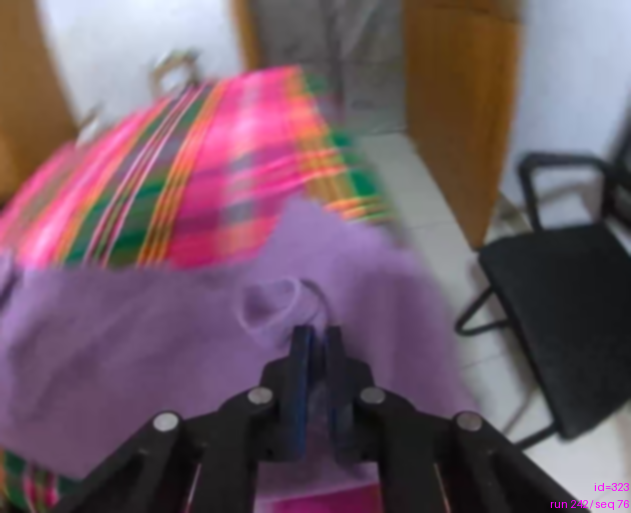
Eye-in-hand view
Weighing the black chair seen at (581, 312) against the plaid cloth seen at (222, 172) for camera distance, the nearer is the plaid cloth.
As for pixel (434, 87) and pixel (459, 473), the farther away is pixel (434, 87).
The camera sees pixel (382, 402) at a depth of 7.4 cm.
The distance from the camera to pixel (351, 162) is 25.7 cm.
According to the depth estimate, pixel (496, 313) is 85.5 cm from the camera.
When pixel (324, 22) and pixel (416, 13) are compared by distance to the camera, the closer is pixel (416, 13).
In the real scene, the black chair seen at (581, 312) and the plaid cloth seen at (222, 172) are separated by 63.5 cm, point to point.
